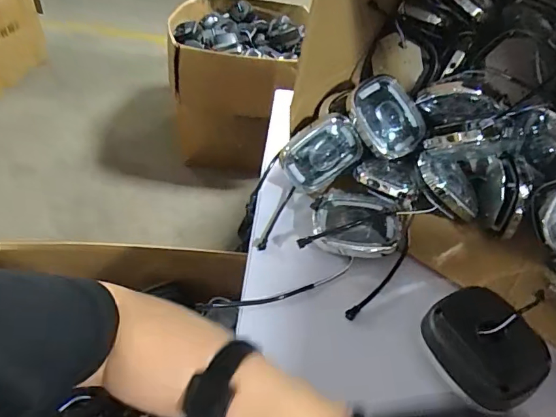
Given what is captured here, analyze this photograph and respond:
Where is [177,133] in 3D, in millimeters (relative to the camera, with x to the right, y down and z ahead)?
(-401, -304, 1797)

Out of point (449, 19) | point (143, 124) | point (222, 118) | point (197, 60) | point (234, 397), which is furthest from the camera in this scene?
point (143, 124)

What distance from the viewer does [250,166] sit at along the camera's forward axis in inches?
69.30

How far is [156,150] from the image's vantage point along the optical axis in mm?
1855

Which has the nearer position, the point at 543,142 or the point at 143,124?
the point at 543,142

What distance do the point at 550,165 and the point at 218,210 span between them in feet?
3.94

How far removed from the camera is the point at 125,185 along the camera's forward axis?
5.673 ft

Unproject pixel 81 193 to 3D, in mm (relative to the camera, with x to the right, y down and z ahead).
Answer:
(-749, -60, 1741)

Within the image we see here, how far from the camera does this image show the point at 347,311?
1.702 ft

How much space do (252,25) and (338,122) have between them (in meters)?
1.33

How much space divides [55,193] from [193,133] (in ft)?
1.87

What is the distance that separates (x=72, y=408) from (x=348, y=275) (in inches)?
19.89

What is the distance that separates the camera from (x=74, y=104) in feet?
6.40

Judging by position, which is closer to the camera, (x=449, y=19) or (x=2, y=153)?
(x=449, y=19)

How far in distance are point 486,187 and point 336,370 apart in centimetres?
33.4

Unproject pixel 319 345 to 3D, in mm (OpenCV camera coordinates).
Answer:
(48, 154, 508)

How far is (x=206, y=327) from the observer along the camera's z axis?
0.38 meters

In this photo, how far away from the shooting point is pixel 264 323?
1.684ft

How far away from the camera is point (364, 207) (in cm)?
60.6

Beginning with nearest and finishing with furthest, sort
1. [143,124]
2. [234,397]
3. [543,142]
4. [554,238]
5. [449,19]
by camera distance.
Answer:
[234,397], [554,238], [543,142], [449,19], [143,124]

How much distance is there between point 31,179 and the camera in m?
1.78

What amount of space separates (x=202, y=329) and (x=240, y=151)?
4.634ft

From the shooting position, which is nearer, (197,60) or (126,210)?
(197,60)
